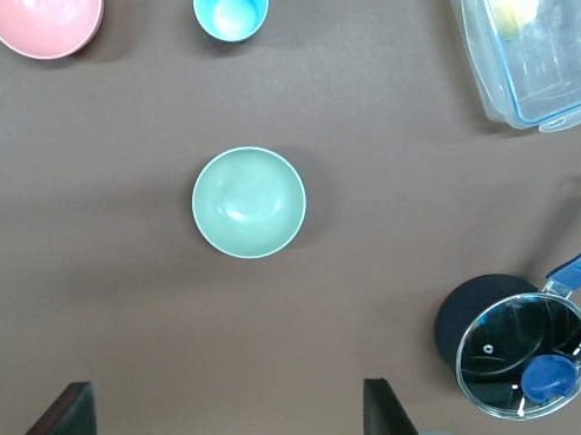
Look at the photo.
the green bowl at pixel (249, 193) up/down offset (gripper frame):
up 0.044 metres
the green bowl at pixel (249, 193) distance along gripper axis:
0.425 metres
